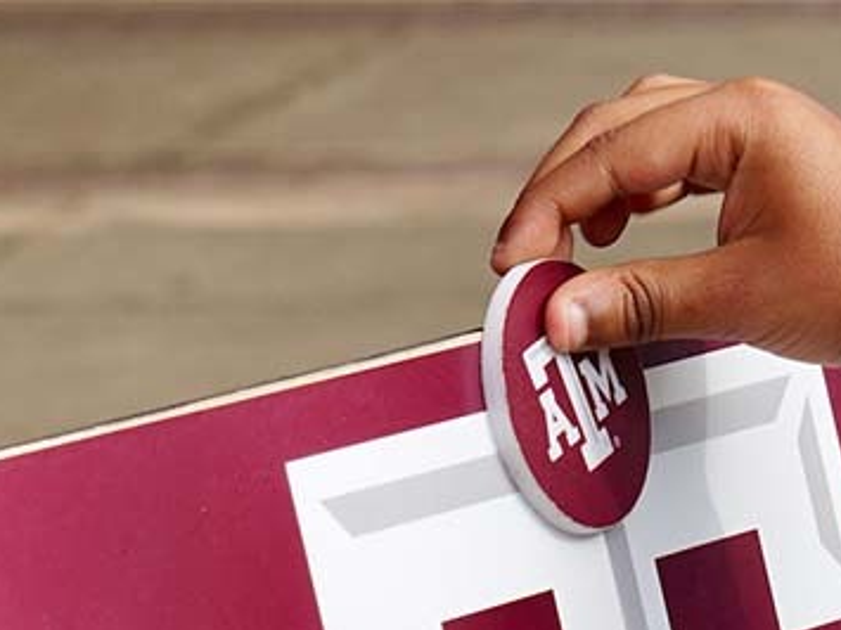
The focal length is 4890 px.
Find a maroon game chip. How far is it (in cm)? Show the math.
Position in the image: (562, 408)
Edge pixels: (510, 271), (610, 526)
Span in the image = √((610 − 510)² + (526 − 271)²) = 274 px
Physical span ≈ 8.1 cm
Depth = focal length × physical span / span in the image = 4890 × 8.1 / 274 = 144.6 cm
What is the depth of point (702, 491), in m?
1.505
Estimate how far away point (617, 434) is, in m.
1.471
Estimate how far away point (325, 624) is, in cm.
140.0
